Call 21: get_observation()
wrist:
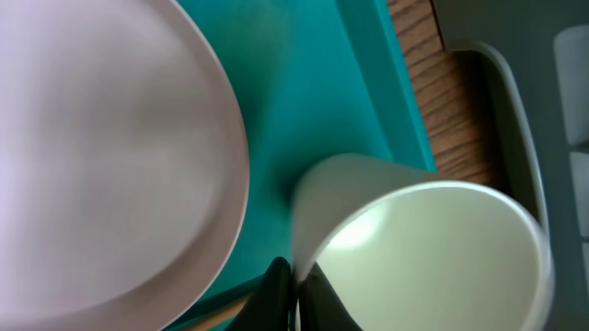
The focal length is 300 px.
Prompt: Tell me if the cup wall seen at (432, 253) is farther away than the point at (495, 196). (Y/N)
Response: Y

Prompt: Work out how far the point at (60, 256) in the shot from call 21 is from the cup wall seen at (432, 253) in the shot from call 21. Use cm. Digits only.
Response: 17

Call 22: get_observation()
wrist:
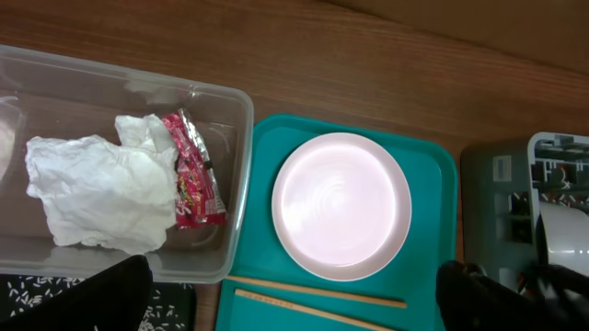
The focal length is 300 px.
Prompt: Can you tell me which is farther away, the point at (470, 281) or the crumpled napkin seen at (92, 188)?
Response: crumpled napkin seen at (92, 188)

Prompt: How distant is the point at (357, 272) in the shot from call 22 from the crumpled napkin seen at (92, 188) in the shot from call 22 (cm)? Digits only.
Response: 33

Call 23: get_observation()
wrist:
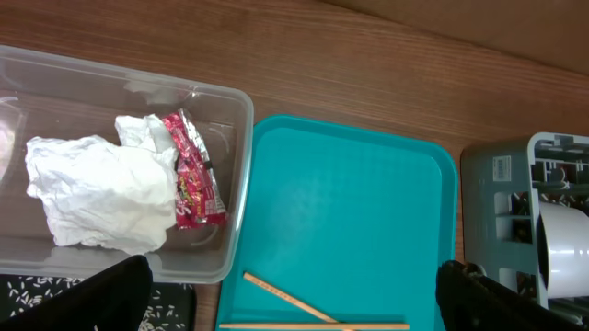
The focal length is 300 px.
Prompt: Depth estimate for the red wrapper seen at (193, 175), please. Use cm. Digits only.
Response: 35

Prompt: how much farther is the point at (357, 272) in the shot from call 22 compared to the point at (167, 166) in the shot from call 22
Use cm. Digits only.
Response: 5

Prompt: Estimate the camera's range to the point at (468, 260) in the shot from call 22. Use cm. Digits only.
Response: 43

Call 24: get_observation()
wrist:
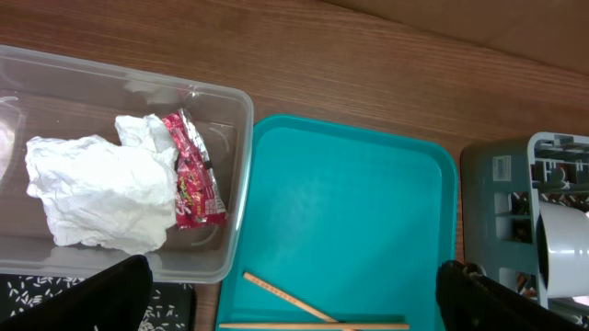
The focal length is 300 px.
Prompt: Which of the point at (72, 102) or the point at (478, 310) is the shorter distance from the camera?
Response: point at (478, 310)

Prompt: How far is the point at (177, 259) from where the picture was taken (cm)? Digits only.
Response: 33

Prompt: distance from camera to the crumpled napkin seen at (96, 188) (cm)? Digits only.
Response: 33

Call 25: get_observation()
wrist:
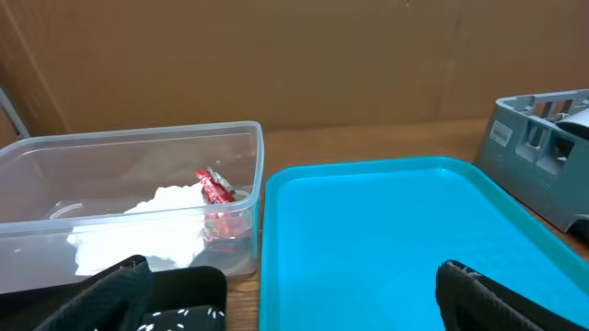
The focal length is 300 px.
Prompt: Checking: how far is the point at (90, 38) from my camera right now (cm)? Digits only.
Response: 53

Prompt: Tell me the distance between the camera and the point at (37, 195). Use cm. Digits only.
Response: 40

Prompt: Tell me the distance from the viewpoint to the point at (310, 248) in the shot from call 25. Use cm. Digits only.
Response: 33

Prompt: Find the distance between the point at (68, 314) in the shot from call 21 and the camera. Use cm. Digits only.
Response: 15

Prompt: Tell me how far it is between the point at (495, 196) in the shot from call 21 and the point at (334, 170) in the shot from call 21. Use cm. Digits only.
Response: 6

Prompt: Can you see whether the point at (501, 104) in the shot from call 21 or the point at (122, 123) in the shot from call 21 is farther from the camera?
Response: point at (501, 104) in the shot from call 21

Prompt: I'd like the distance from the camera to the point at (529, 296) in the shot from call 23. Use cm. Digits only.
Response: 35

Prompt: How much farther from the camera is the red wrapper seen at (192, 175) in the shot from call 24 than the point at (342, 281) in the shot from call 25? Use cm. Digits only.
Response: 6

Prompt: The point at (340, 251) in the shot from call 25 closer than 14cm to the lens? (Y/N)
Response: N

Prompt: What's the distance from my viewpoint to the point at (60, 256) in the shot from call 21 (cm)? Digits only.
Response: 14

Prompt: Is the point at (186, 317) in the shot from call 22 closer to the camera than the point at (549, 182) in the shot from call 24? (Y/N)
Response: Y

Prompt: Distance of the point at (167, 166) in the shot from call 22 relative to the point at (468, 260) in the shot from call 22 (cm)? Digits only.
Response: 42

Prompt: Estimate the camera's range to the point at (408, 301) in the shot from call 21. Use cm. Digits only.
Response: 13

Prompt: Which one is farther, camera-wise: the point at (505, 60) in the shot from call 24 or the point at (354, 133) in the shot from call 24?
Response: point at (505, 60) in the shot from call 24

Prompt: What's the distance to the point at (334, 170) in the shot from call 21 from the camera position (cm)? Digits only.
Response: 14

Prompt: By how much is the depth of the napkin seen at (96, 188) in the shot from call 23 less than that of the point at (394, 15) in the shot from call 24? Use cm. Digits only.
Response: 12

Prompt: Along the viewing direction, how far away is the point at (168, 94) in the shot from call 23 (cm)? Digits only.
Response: 31

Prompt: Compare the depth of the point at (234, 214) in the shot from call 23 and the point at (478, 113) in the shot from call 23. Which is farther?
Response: point at (478, 113) in the shot from call 23

